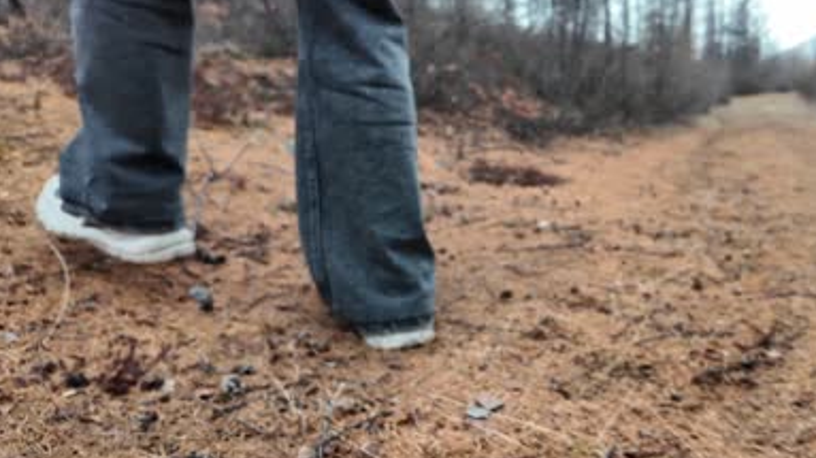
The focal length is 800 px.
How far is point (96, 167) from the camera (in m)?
1.161
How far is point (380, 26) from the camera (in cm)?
105.1
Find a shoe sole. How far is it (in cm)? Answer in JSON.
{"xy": [111, 248], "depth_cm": 119.4}
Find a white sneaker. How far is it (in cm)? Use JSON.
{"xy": [111, 237], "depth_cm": 119.5}
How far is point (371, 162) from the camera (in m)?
1.056
